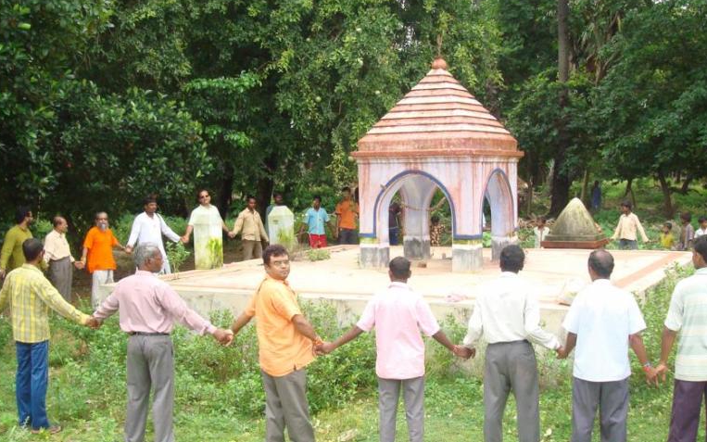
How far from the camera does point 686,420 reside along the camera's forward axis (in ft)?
16.7

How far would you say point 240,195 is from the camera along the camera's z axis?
26460 millimetres

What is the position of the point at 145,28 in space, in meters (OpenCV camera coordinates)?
(-3.98, -3.68, 15.27)

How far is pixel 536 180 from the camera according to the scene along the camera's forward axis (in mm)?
33094

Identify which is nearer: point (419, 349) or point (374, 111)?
point (419, 349)

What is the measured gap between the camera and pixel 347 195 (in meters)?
16.3

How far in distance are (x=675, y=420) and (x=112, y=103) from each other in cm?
1048

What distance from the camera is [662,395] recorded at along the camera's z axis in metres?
6.64

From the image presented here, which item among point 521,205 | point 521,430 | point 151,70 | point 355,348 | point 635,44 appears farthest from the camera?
point 521,205

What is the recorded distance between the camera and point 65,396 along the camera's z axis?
7112 millimetres

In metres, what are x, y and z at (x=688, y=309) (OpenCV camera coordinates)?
(2.20, 0.58, 5.14)

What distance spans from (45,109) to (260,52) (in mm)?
7264

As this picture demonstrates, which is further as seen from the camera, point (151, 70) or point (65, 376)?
point (151, 70)

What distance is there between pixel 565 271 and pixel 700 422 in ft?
17.6

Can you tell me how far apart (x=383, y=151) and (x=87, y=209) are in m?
5.91

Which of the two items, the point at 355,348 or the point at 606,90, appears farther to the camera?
the point at 606,90

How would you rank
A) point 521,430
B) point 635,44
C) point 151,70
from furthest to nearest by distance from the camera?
point 635,44, point 151,70, point 521,430

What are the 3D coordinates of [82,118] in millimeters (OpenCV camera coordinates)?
(-4342, -1644, 12780)

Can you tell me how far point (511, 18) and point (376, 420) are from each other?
936 inches

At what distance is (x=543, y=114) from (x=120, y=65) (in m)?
13.1

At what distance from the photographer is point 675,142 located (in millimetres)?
20298

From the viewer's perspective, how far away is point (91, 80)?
51.7 ft

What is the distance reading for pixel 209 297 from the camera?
9791 mm
